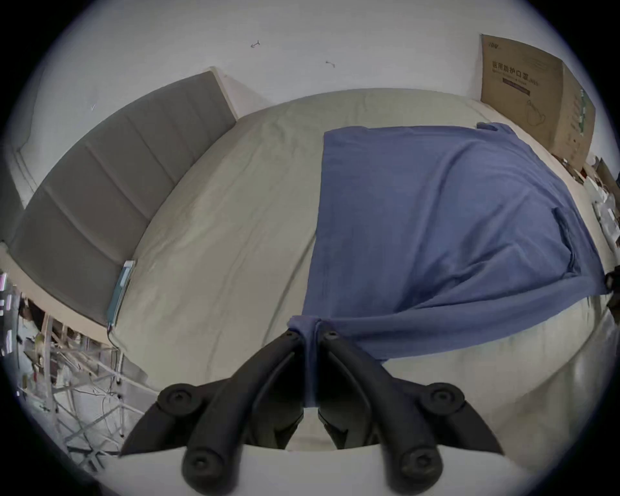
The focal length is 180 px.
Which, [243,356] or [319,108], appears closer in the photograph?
[243,356]

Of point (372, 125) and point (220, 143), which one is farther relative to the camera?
point (220, 143)

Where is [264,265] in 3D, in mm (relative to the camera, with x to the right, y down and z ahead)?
(-52, 19, 204)

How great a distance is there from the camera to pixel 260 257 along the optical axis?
0.213 metres

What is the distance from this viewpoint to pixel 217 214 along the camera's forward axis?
0.963 ft

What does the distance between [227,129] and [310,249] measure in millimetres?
919

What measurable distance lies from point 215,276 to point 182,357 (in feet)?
0.367

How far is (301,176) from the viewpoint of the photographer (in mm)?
294

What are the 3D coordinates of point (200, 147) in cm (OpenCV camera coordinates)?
(-44.6, -41.1, 58.5)

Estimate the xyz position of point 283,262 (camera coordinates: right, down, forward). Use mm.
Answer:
(-29, 15, 201)

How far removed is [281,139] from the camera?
42.2cm

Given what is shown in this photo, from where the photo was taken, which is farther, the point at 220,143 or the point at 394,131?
the point at 220,143

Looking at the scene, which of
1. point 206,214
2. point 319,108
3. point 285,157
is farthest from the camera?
point 319,108

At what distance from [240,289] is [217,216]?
0.530 feet

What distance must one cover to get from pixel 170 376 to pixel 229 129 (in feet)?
3.331

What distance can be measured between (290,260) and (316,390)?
137 millimetres

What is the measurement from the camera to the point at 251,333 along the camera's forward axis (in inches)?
6.34

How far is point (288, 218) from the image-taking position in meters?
0.240

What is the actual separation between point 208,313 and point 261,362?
15.5 centimetres

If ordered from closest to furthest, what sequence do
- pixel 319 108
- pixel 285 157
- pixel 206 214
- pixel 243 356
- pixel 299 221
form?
pixel 243 356, pixel 299 221, pixel 206 214, pixel 285 157, pixel 319 108

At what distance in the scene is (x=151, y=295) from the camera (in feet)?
0.741

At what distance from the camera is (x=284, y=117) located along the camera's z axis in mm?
562

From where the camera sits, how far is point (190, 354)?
157 mm
